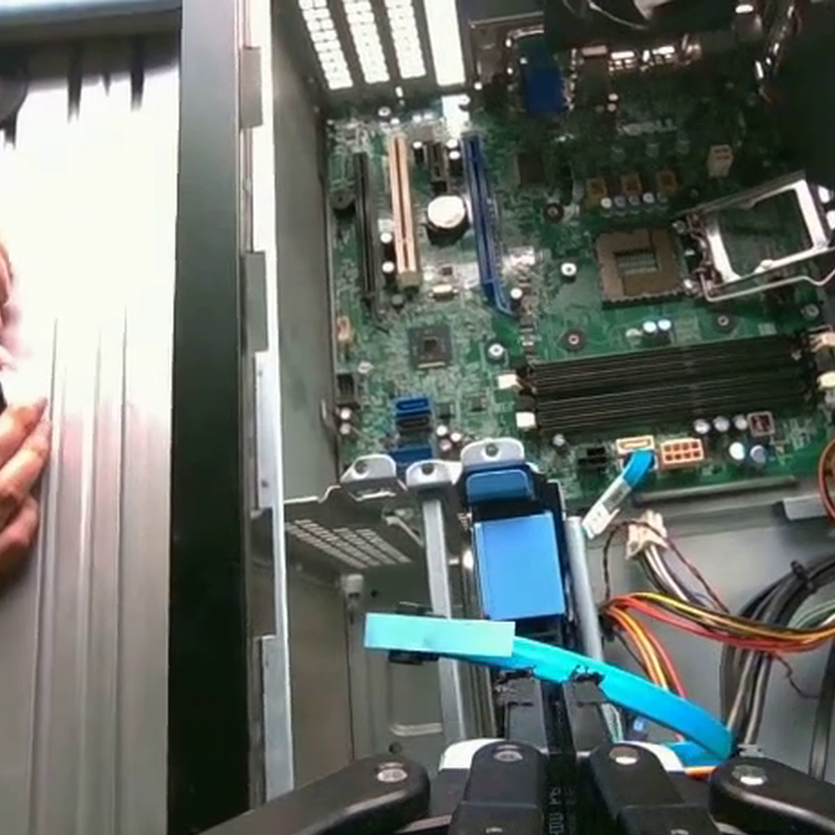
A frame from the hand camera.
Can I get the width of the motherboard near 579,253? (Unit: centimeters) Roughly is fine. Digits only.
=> 25
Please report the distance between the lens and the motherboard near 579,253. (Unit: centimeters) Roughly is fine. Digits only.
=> 37
